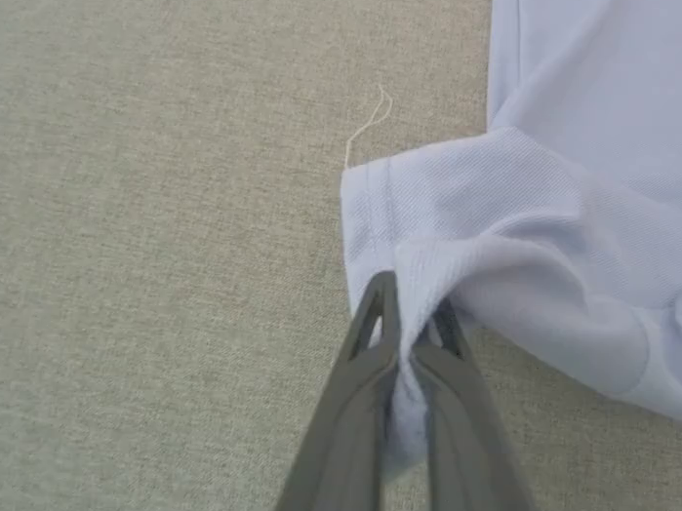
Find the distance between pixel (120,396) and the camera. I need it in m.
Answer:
0.185 m
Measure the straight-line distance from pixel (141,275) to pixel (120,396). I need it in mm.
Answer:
44 mm
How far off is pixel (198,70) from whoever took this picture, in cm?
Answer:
23.7 cm
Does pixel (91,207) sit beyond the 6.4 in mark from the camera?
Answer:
yes
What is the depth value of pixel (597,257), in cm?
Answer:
17.5 cm
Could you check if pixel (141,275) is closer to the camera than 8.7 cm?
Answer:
no
